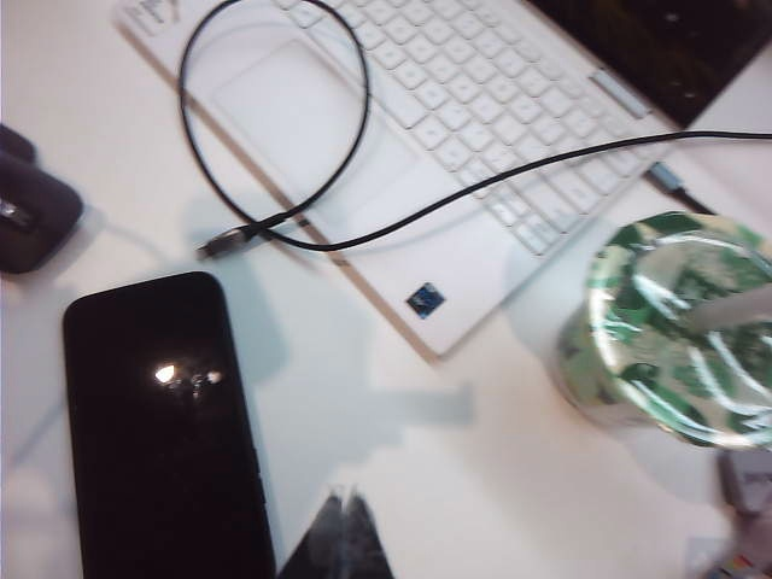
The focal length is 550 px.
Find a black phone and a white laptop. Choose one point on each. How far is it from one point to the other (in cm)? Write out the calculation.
Black phone: pixel (170, 489), depth ≈ 25.4 cm
White laptop: pixel (484, 89), depth ≈ 34.2 cm
Offset across the image ≈ 26.8 cm
Depth offset = 34.2 − 25.4 = 8.8 cm
Distance = √(offset across the image² + depth offset²) = √(26.8² + 8.8²) = 28.2 cm
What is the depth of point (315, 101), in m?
0.334
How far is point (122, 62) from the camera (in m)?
0.342
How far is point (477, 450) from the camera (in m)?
0.277
